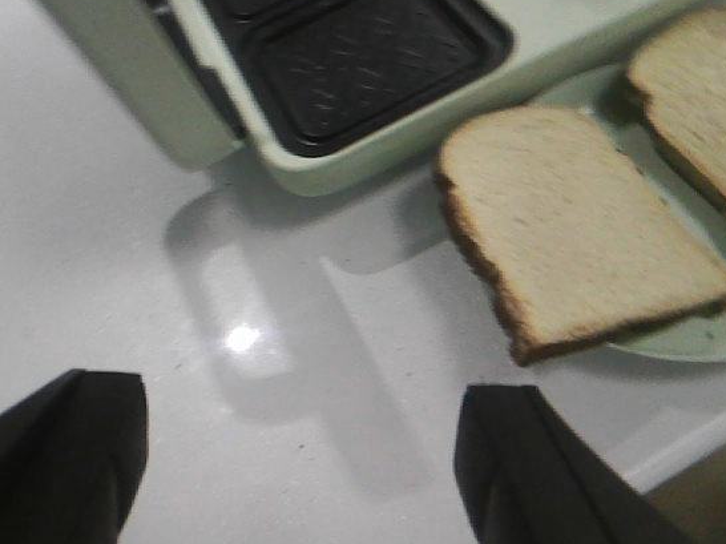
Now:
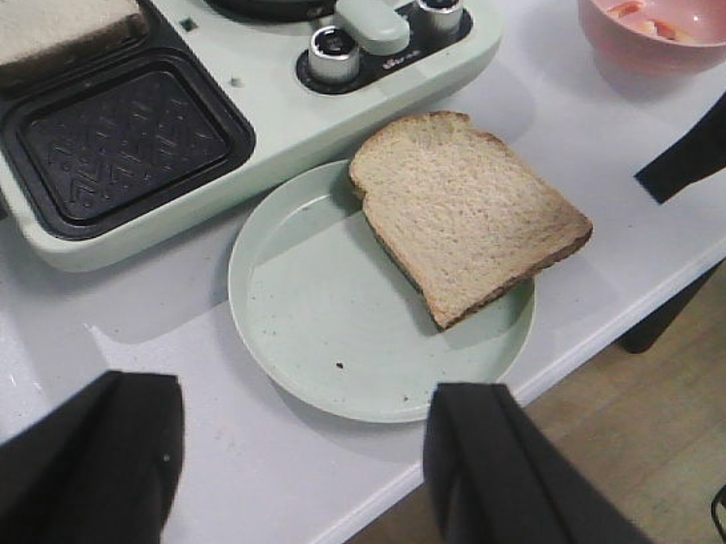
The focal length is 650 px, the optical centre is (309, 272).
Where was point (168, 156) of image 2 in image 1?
[411, 68]
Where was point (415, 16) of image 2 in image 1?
out of view
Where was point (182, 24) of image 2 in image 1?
out of view
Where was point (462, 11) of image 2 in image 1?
out of view
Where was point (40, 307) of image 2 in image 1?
[271, 239]
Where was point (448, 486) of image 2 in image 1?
on the gripper
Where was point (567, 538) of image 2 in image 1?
on the gripper
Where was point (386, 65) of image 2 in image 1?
out of view
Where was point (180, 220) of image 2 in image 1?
[423, 136]
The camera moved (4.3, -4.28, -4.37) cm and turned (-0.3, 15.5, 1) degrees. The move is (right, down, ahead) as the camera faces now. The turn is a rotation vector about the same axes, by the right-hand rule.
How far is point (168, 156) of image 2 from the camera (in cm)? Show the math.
In image 1: (411, 68)
Lens distortion: small
With the camera's turn undone = (411, 68) rotated by (0.3, -15.5, -1) degrees = (230, 65)
Parallax in y = 65 - 156 = -91 px
Pixels from centre = 65 - 272 = -207 px
Depth = (focal length · move down - pixels from centre · move ahead) / parallax = (650 · (-4.28) - (-207) · (-4.37)) / (-91) = (-2782 - 904.59) / (-91) = -3686.59 / (-91) = 40.5 cm
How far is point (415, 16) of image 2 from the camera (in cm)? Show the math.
In image 1: out of view, so can't triangulate
Depth by eye ≈ 44.9 cm
